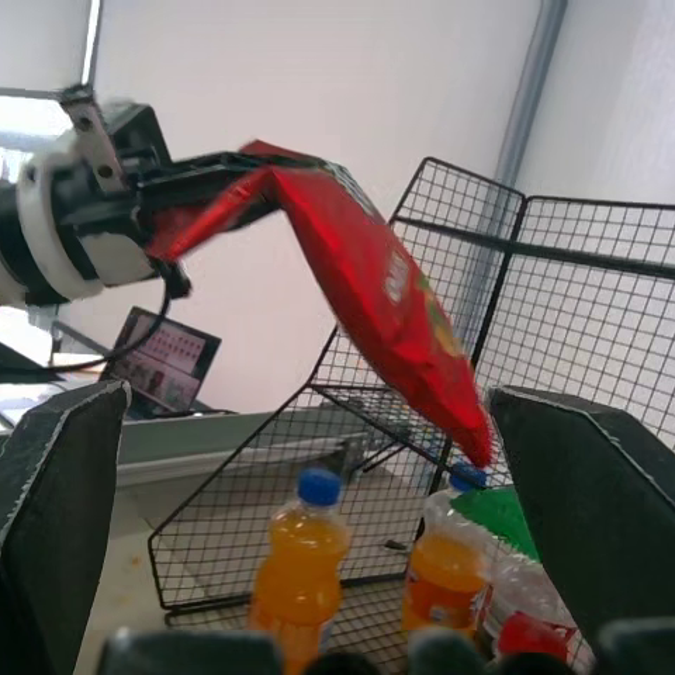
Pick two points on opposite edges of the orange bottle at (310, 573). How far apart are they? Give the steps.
Real size ≈ 5.0 cm
Edge pixels: (264, 562), (339, 580)
Apparent size = √((339 − 264)² + (580 − 562)²) = 77 px
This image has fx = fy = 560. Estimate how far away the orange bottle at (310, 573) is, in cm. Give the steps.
Distance from the camera = focal length × real size / apparent size = 560 × 5.0 / 77 = 36.4 cm
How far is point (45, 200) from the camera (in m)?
0.23
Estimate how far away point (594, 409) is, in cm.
7.8
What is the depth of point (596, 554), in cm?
7.4
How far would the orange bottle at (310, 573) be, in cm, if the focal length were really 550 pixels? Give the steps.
Distance from the camera = focal length × real size / apparent size = 550 × 5.0 / 77 = 35.7 cm
